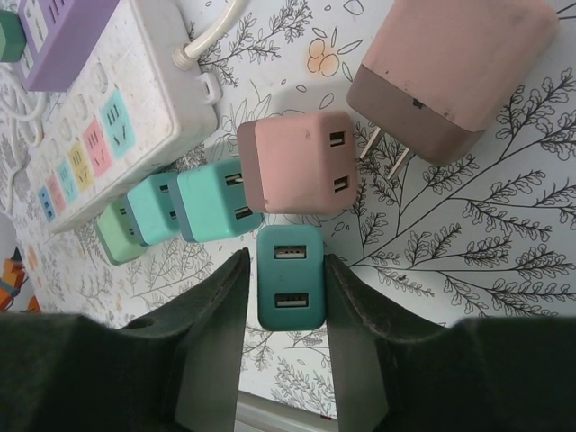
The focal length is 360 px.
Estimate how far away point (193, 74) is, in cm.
18.9
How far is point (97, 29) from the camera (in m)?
0.250
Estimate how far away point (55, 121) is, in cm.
28.8
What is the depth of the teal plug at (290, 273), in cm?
13.7
